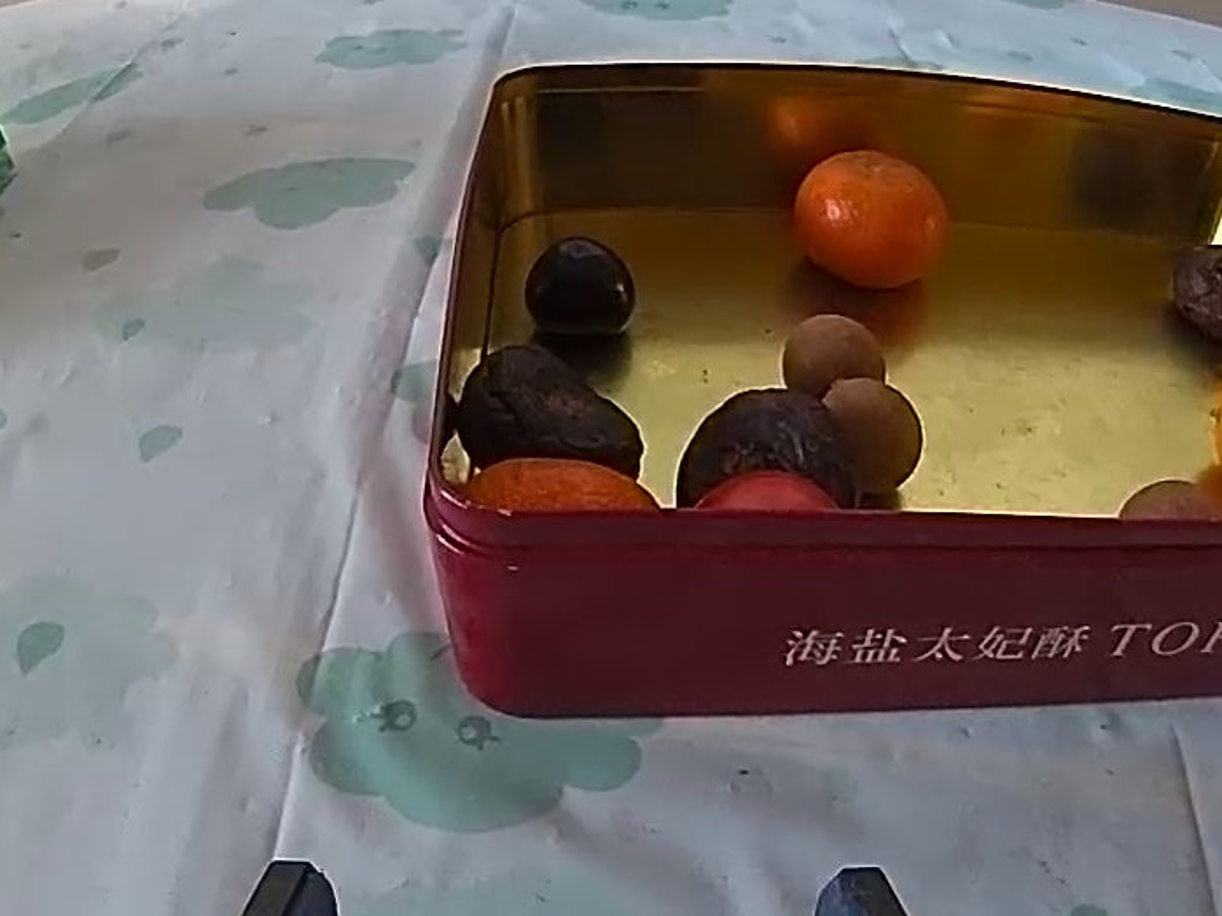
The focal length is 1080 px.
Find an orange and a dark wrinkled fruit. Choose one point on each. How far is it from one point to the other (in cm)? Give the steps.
Orange: pixel (871, 214), depth ≈ 26.1 cm
Dark wrinkled fruit: pixel (754, 427), depth ≈ 20.3 cm
Difference across the image ≈ 8.1 cm
Depth difference = 26.1 − 20.3 = 5.8 cm
Distance = √(difference across the image² + depth difference²) = √(8.1² + 5.8²) = 10.0 cm
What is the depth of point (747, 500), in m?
0.181
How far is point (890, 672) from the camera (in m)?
0.186
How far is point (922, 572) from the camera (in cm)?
16.5
